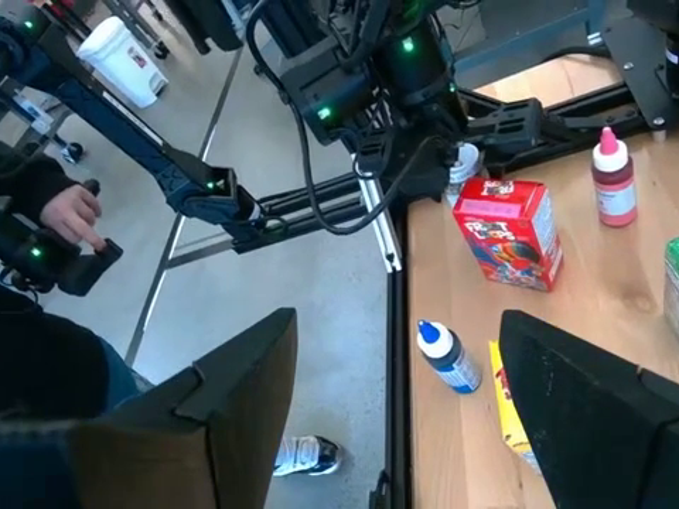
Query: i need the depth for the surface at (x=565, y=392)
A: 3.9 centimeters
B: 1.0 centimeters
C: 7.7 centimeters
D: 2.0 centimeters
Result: C
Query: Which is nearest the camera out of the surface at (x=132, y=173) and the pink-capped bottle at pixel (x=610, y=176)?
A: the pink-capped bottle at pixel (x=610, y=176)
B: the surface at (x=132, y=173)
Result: A
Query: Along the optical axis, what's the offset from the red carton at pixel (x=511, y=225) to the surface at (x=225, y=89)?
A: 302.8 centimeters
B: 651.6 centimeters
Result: A
